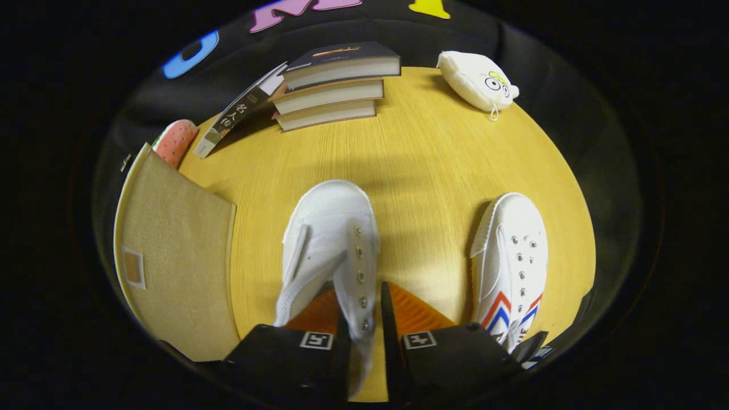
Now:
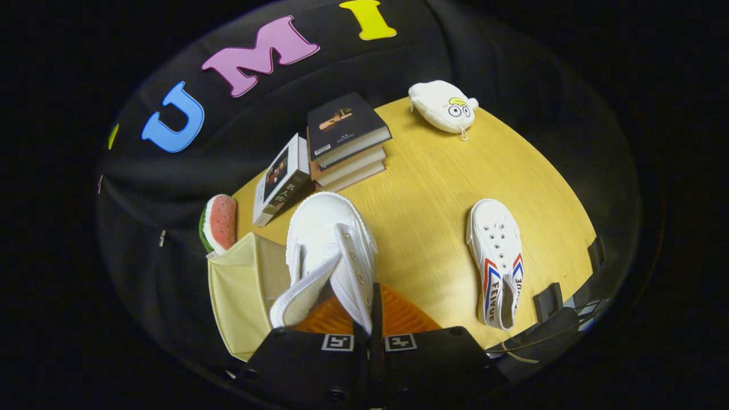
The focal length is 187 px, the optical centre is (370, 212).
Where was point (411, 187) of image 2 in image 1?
[403, 145]
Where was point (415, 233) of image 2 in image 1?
[385, 214]
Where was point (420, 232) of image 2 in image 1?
[394, 214]
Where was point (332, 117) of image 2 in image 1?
[334, 50]
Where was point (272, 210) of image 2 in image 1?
[215, 137]
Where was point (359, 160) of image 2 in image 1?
[342, 90]
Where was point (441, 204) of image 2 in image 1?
[442, 180]
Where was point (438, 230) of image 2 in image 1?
[425, 219]
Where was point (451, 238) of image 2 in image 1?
[444, 240]
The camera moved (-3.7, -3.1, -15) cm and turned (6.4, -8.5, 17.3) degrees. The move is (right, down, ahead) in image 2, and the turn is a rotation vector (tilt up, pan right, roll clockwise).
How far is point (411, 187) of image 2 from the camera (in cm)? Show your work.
In image 1: (403, 145)
Lens distortion: too large to triangulate
Estimated depth ≈ 39.5 cm
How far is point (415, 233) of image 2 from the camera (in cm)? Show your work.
In image 1: (385, 214)
Lens distortion: small
With the camera's turn undone = (385, 214) rotated by (-6.4, 8.5, -17.3) degrees = (416, 226)
Shift in y = 226 - 233 = -7 px, too small to triangulate
Estimated depth ≈ 34.4 cm
